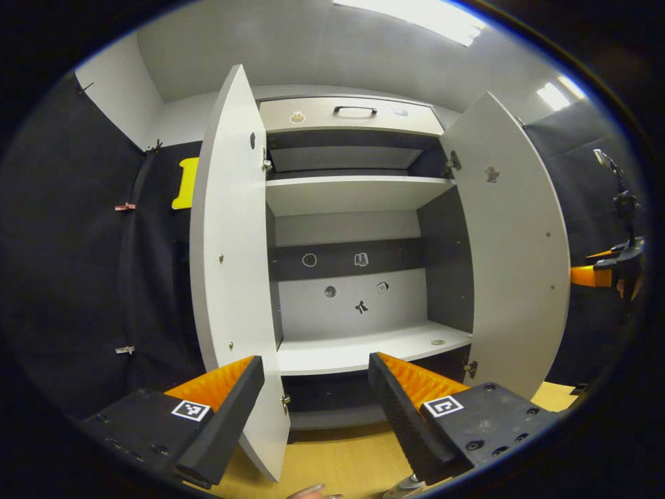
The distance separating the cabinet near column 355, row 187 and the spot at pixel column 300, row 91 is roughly 138 centimetres.
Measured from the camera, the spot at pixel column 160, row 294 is 70 centimetres away.
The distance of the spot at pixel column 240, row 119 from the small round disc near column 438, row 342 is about 66 centimetres.
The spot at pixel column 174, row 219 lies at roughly 78 centimetres from the camera.
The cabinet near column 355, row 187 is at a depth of 53 centimetres.
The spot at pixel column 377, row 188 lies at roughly 54 centimetres from the camera.
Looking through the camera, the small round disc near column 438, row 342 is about 47 centimetres away.
